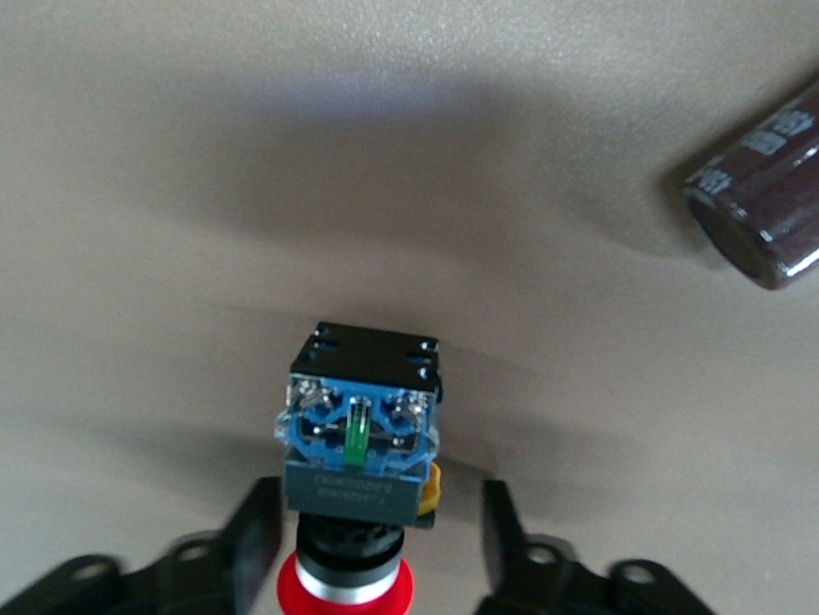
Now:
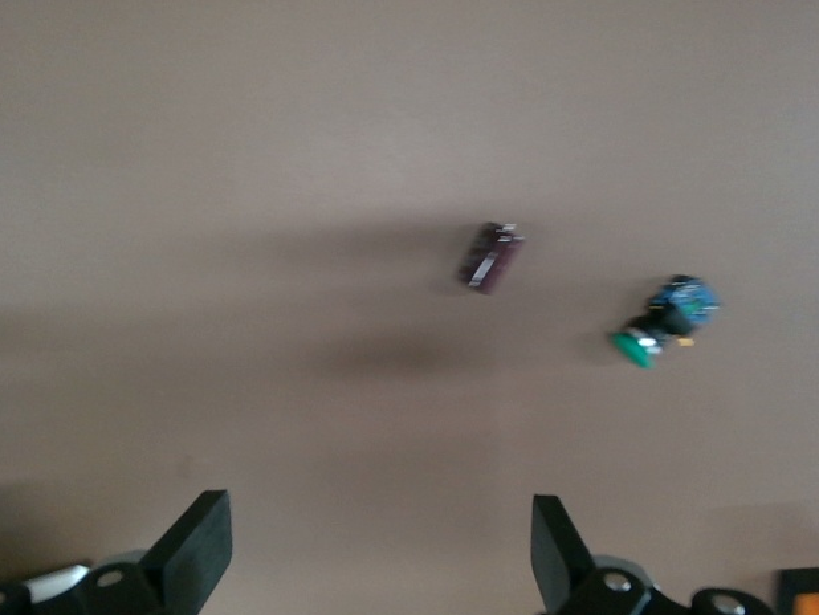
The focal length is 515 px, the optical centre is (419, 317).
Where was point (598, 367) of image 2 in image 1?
out of view
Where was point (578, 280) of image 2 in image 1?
out of view
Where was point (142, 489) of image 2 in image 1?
out of view
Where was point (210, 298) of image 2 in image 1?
out of view
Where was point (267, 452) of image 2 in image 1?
out of view
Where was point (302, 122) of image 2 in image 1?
out of view
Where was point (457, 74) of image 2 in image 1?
out of view
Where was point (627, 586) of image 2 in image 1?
on the gripper
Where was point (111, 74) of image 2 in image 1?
out of view
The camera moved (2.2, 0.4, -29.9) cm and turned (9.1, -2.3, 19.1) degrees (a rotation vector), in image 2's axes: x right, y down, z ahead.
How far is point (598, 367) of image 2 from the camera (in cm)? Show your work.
Same point in image 1: out of view, so can't triangulate
Depth ≈ 44.1 cm
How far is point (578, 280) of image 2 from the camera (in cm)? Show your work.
Same point in image 1: out of view, so can't triangulate
Depth ≈ 42.2 cm
